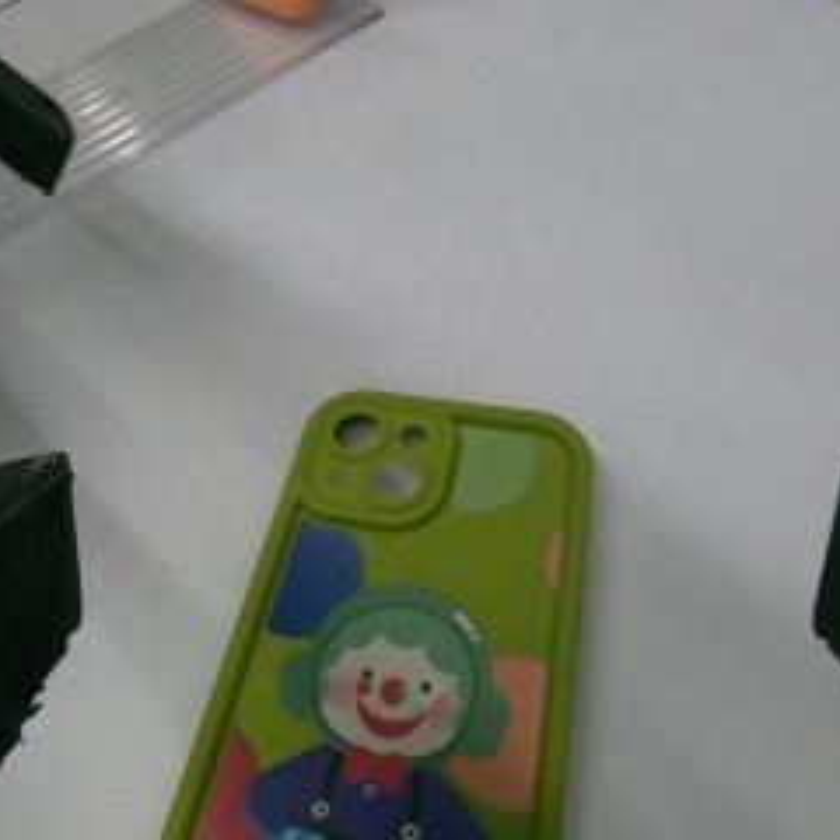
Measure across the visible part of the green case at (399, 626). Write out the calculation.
True span: about 7.5 cm
Opposite edges: (242, 612), (577, 643)
Span in the image = sqrt((577 - 242)^2 + (643 - 612)^2) = 336 px
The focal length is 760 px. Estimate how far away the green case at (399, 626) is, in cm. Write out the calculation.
Depth = focal length * true span / span in the image = 760 * 7.5 / 336 = 17.0 cm
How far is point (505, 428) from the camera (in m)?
0.20
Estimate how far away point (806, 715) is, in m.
0.16
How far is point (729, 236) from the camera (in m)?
0.25
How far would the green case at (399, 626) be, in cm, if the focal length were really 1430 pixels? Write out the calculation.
Depth = focal length * true span / span in the image = 1430 * 7.5 / 336 = 31.9 cm
